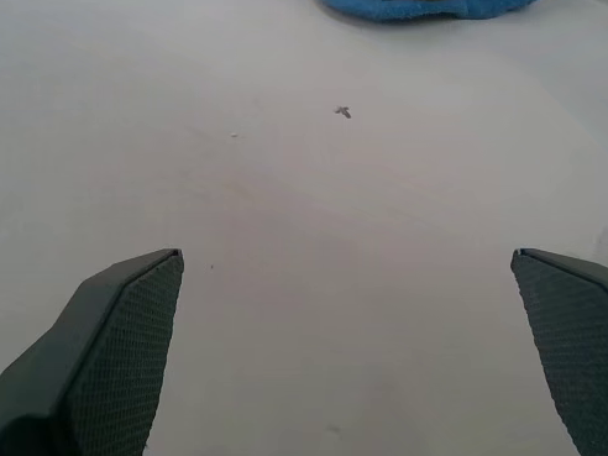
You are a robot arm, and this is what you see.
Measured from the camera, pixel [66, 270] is 13.4 centimetres away.
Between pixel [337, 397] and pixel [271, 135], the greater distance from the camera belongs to pixel [271, 135].
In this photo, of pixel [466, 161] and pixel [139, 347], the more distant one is pixel [466, 161].
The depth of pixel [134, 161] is 16.8 centimetres.
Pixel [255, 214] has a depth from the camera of 15.8 centimetres.
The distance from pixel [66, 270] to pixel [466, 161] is 14.4 centimetres.
